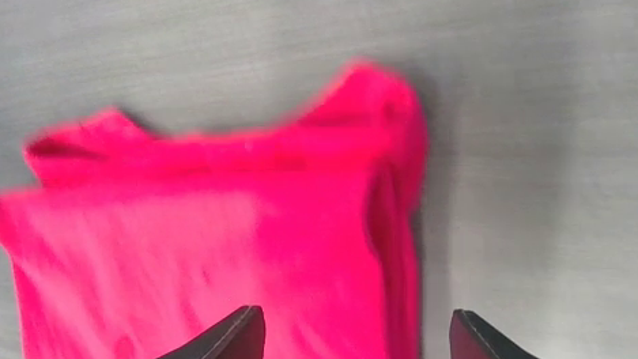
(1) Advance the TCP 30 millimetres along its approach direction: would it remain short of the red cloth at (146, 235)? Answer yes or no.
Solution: Yes
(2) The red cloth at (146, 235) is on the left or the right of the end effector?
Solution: The red cloth at (146, 235)? left.
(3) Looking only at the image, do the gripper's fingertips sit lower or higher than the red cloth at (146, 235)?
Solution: The gripper's fingertips are lower in the image.
